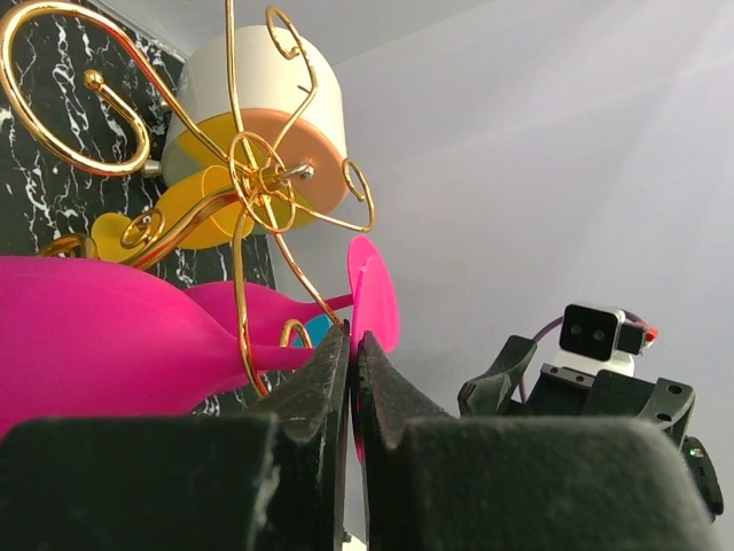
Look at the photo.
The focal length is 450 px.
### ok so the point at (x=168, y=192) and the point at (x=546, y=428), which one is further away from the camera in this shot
Farther: the point at (x=168, y=192)

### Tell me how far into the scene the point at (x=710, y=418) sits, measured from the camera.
Approximately 61.0 cm.

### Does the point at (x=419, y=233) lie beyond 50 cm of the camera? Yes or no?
yes

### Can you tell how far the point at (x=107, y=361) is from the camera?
About 15.3 cm from the camera.

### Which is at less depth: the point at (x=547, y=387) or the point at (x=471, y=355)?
That's the point at (x=547, y=387).

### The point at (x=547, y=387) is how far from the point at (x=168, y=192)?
I get 41.1 cm.

